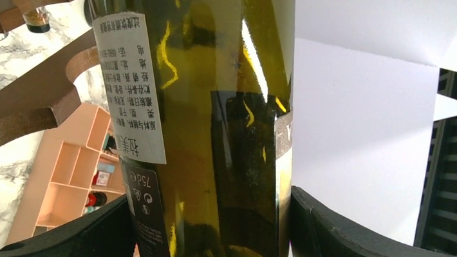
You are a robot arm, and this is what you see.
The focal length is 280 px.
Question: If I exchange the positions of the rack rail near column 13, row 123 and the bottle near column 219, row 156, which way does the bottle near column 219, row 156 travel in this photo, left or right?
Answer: left

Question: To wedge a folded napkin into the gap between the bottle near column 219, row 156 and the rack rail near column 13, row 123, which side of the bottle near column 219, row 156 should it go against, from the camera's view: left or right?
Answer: left

